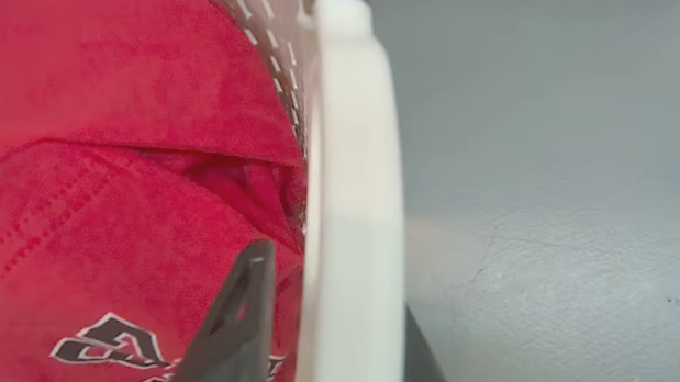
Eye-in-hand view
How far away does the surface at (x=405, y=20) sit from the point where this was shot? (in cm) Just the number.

22.2

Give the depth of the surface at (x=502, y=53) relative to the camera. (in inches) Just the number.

8.5

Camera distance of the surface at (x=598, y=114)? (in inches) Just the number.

8.1

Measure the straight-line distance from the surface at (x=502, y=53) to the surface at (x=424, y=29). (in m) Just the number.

0.032

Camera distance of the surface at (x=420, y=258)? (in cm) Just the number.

20.4

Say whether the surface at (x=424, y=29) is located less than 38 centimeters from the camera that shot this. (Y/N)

Y

